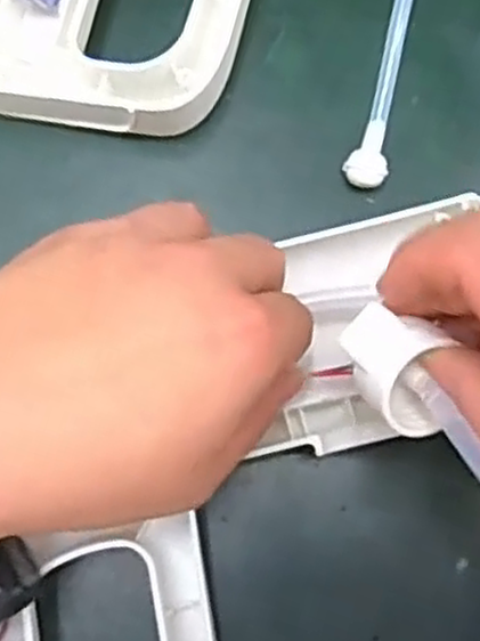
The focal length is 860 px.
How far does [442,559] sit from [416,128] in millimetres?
144

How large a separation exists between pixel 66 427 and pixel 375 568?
134 mm

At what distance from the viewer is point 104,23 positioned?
301mm

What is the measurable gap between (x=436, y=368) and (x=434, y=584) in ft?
0.32

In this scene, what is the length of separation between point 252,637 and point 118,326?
12.9 centimetres

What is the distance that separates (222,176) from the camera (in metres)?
0.29

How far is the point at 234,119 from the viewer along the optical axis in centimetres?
29.9

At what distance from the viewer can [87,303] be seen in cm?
20.2

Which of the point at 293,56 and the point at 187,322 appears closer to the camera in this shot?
the point at 187,322

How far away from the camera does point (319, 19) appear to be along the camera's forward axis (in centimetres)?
30.7

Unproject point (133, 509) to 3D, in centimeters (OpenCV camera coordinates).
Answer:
(-2.5, 4.3, 20.2)

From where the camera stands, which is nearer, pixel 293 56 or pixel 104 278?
pixel 104 278

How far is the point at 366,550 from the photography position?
280 mm

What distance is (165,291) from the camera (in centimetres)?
20.4

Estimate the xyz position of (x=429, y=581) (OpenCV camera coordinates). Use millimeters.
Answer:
(60, 81, 278)

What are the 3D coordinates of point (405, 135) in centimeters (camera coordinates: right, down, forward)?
(5.8, -6.5, 29.6)

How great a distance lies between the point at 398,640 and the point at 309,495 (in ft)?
0.17

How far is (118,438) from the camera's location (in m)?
0.19

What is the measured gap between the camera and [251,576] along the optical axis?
0.918 feet

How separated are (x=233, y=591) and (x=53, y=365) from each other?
0.12 meters
